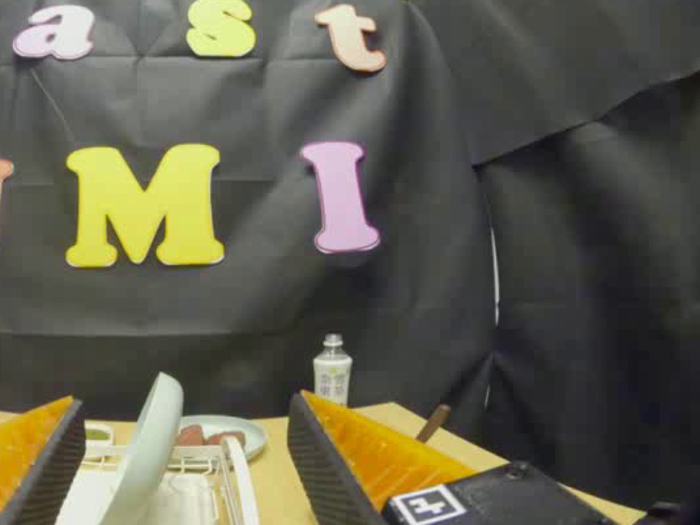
Query: How much farther into the scene does point [106, 205] lie than the brown handle at pixel [434, 423]?
Result: 40.5 centimetres
Query: Which is farther away in this picture, point [338, 128] or the white bottle at pixel [332, 368]?
Result: Point [338, 128]
Query: Find the distance between point [144, 41] and the brown handle at pixel [434, 423].
Result: 113.9 centimetres
Query: Estimate the distance that separates point [338, 128] and the white bottle at pixel [332, 368].
Result: 71.0 centimetres
Query: depth from camera for point [285, 238]
Result: 95.0 centimetres
